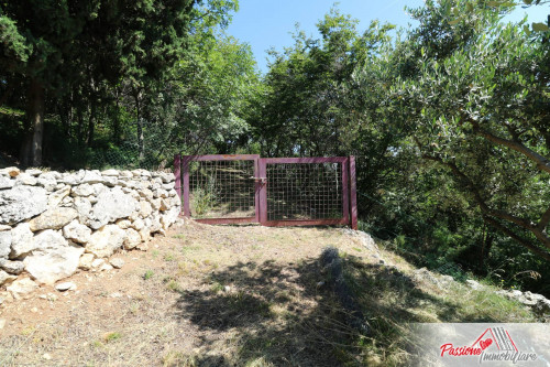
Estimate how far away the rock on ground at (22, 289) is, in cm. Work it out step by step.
Opposite edges: (12, 297), (32, 280)
True size ≈ 26.4 cm
Size in the image = sqrt((32 - 12)^2 + (297 - 280)^2) = 26 px
Focal length ≈ 280 px
Depth = focal length * true size / size in the image = 280 * 26.4 / 26 = 284.3 cm
